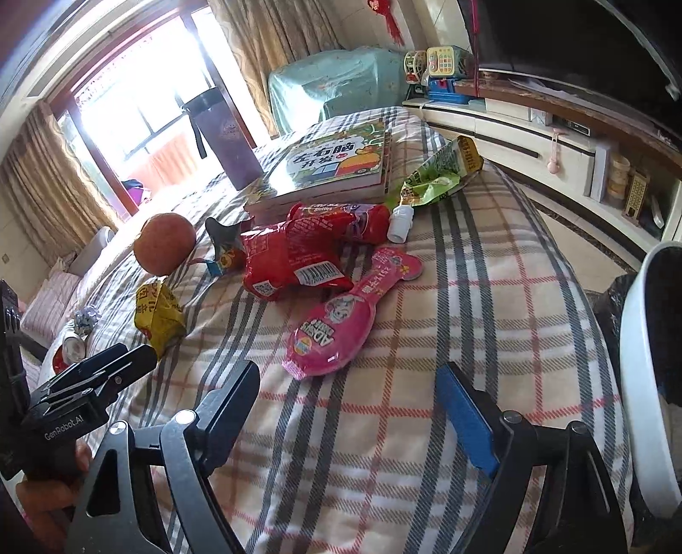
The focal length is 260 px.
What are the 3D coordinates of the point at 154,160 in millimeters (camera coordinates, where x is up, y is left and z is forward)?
(1761, 2568, 2464)

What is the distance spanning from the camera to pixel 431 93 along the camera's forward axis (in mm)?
1110

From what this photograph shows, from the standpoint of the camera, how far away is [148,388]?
177mm

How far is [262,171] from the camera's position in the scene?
0.42 meters

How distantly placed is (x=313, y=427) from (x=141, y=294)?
0.19 metres

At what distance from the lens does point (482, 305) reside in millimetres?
133

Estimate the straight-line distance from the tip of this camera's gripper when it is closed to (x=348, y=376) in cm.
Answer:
0.8

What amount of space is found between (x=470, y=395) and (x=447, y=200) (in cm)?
16.9

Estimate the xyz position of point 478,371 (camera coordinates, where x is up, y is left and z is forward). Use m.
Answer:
(-0.039, -0.065, 0.113)

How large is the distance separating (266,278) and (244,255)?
86 mm

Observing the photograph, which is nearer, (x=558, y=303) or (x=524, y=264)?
(x=558, y=303)

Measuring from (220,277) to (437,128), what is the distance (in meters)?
1.43

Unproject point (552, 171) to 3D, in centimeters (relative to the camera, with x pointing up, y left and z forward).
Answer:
(46.6, -79.0, 69.2)

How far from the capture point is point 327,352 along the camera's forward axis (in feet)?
0.44

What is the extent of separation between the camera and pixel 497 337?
0.12 m

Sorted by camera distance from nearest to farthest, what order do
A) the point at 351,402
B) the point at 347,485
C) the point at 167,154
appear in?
the point at 347,485 → the point at 351,402 → the point at 167,154

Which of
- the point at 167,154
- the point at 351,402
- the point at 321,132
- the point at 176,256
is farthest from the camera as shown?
the point at 167,154

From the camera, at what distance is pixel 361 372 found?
13.2 cm

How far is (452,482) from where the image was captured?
0.278ft

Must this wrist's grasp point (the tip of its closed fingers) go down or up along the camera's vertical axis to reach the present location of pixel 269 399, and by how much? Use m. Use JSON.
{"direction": "down", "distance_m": 0.024}

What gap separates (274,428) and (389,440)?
6.1 cm

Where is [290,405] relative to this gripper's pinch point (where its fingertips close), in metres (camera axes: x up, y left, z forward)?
(-0.024, 0.032, 0.002)

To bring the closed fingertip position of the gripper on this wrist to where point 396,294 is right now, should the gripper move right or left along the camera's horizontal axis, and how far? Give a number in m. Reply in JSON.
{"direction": "right", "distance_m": 0.029}

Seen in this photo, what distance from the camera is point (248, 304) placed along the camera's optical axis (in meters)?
0.20

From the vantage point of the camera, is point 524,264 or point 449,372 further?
point 524,264

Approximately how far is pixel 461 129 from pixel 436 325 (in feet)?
4.34
